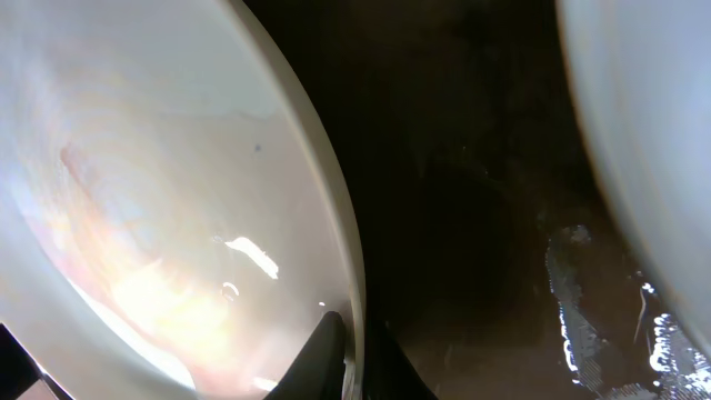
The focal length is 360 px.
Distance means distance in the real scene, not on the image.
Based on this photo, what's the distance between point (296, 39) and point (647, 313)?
~0.090m
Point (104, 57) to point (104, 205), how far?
~0.055m
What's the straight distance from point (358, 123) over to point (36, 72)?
~0.117m
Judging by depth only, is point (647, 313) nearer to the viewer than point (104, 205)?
yes
